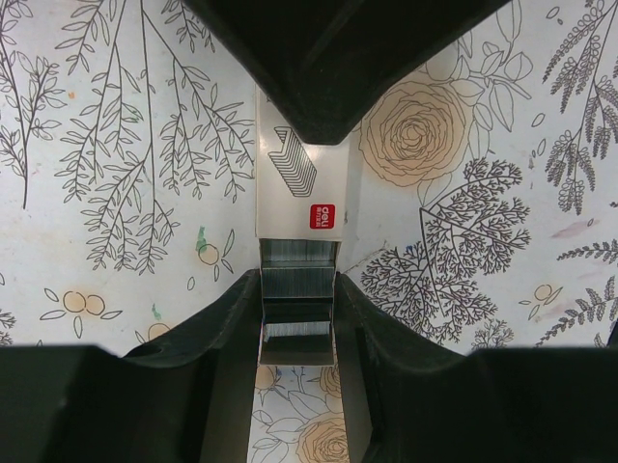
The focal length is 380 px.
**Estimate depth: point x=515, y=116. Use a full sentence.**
In this image, the depth of point x=515, y=116 is roughly 136 mm.

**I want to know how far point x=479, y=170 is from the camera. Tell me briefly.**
Point x=479, y=170 sits 142 mm from the camera.

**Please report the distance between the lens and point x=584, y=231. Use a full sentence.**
The estimated depth of point x=584, y=231 from the camera is 151 mm.

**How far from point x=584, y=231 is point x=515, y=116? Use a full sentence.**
A straight line from point x=515, y=116 to point x=584, y=231 would be 58 mm long.

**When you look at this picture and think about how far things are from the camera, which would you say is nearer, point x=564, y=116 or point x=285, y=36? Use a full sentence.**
Comparing how far point x=564, y=116 and point x=285, y=36 are from the camera, the nearer is point x=285, y=36.

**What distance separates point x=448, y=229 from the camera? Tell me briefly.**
The photo places point x=448, y=229 at a depth of 148 mm.

